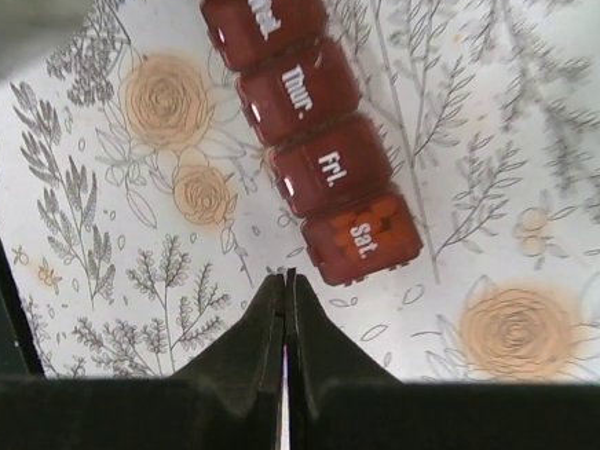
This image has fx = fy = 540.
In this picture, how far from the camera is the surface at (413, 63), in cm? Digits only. 19.7
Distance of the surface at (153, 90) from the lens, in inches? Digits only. 8.8
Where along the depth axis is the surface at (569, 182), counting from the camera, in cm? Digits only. 19.7
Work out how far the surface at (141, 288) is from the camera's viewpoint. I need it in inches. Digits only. 10.0
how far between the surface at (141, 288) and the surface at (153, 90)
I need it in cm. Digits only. 9.2
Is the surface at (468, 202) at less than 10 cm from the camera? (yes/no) no
